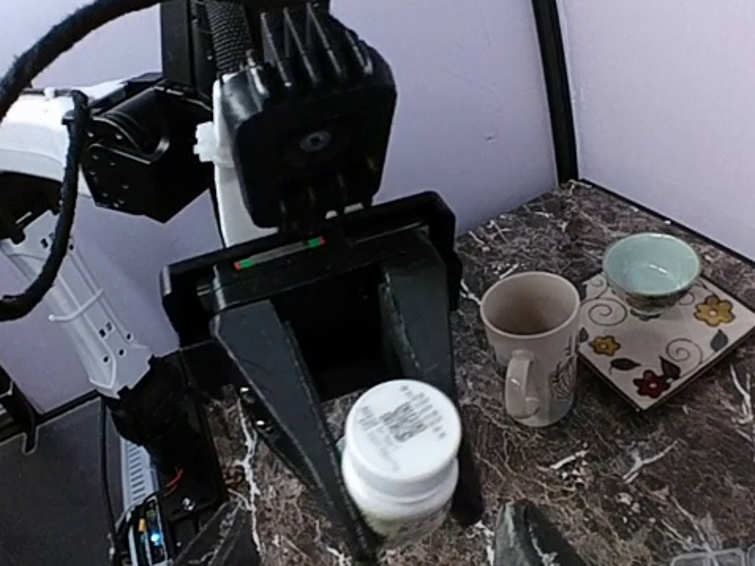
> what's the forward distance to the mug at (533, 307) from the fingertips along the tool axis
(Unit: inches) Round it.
Around 15 in forward.
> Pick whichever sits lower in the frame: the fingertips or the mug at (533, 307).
The fingertips are lower in the frame.
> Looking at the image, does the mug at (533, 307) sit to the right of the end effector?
Yep
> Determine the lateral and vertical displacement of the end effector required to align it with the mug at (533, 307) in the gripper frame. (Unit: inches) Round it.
It's 6 in right and 7 in down in the gripper's frame.
